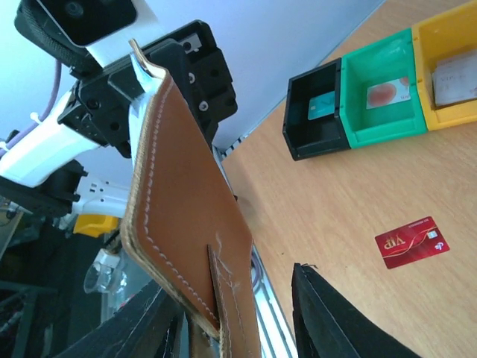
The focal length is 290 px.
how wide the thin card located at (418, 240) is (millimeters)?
Approx. 52 millimeters

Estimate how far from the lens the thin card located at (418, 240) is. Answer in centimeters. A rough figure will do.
Approx. 42 centimeters

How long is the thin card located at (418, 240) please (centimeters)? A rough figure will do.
Approx. 8 centimeters

